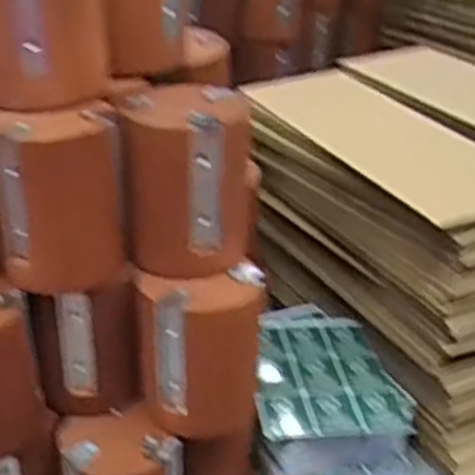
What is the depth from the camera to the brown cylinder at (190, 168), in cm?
50.5
